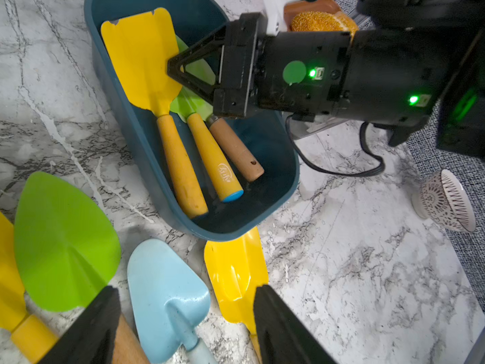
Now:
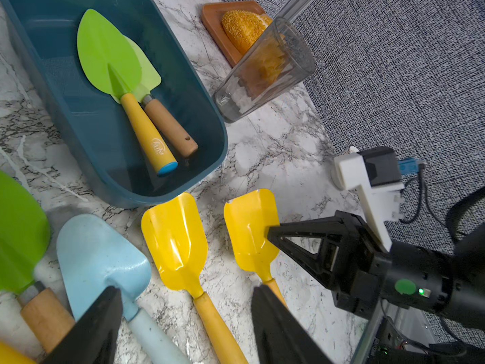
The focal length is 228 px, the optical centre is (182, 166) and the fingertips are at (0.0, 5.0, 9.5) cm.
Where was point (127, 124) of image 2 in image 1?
[193, 145]
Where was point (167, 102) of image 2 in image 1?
[232, 120]
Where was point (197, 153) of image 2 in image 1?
[262, 178]
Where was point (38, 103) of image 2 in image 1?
[113, 124]
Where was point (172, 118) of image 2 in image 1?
[238, 139]
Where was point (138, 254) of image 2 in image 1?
[198, 281]
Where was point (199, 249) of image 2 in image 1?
[256, 282]
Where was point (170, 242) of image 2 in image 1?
[231, 275]
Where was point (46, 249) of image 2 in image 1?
[116, 268]
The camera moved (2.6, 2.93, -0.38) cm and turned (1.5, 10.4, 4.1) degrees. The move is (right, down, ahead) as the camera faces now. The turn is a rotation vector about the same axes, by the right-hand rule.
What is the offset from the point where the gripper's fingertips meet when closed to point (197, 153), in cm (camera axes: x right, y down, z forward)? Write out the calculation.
Same point in image 1: (262, 178)
Lens distortion: small
Corrected for the turn = (262, 178) rotated by (-1.5, -10.4, -4.1) degrees = (219, 179)
Disparity in y = 179 - 153 = 26 px
Pixels from centre = 179 - 166 = 13 px
Depth = (focal length * move down - pixels from centre * move ahead) / disparity = (228 * 2.93 - 13 * (-0.38)) / 26 = (668.04 - (-4.94)) / 26 = 672.98 / 26 = 25.9 cm
Right of the camera = (x - centre x) * depth / focal length = (197 - 182) * 25.9 / 228 = 1.7 cm
Down from the camera = (y - centre y) * depth / focal length = (153 - 166) * 25.9 / 228 = -1.5 cm
From the fingertips = (right, down, depth) - fingertips = (1.7, -1.5, 25.9) - (0.0, 5.0, 9.5) = (1.7, -6.5, 16.4) cm
Is that point where the fingertips would close? no
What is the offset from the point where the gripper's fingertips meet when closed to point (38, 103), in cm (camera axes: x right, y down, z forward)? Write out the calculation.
Same point in image 1: (113, 124)
Lens distortion: small
Corrected for the turn = (113, 124) rotated by (-1.5, -10.4, -4.1) degrees = (62, 134)
Disparity in y = 134 - 103 = 31 px
Pixels from centre = 134 - 166 = -32 px
Depth = (focal length * move down - pixels from centre * move ahead) / disparity = (228 * 2.93 - (-32) * (-0.38)) / 31 = (668.04 - 12.16) / 31 = 655.88 / 31 = 21.2 cm
Right of the camera ~ -13.6 cm
Down from the camera ~ -5.5 cm
From the fingertips = (right, down, depth) - fingertips = (-13.6, -5.5, 21.2) - (0.0, 5.0, 9.5) = (-13.6, -10.5, 11.7) cm
Is that point where the fingertips would close? no
